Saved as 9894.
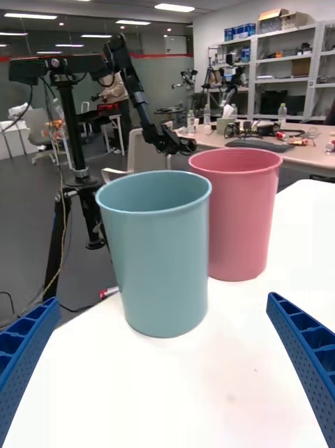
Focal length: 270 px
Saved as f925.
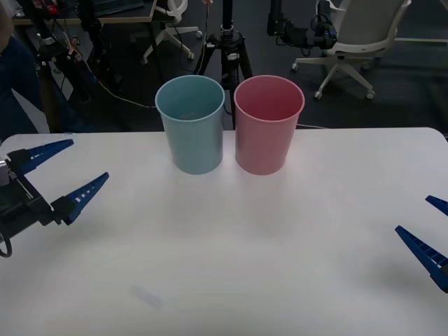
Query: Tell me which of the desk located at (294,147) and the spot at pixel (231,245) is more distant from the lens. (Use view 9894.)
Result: the desk located at (294,147)
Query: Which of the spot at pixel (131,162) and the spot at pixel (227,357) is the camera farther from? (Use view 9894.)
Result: the spot at pixel (131,162)
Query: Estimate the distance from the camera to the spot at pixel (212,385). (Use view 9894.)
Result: approximately 35.9 centimeters
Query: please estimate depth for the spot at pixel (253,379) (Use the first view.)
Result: approximately 36.1 centimeters
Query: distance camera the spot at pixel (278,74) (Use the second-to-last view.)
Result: approximately 643.9 centimeters
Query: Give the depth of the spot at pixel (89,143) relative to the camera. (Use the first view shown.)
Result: approximately 625.1 centimeters
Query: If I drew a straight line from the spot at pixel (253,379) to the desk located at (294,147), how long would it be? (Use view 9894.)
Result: approximately 172.6 centimeters
